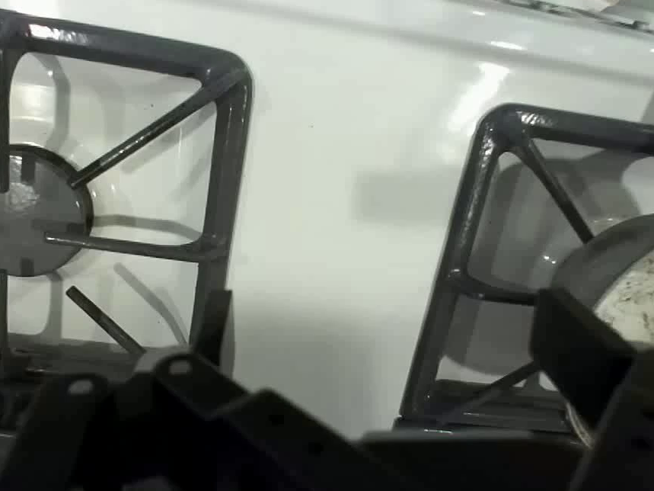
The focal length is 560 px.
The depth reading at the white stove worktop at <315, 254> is 38.0 centimetres.
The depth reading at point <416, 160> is 36.5 centimetres.
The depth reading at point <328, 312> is 39.8 centimetres.
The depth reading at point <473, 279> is 39.3 centimetres.
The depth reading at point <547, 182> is 36.3 centimetres.
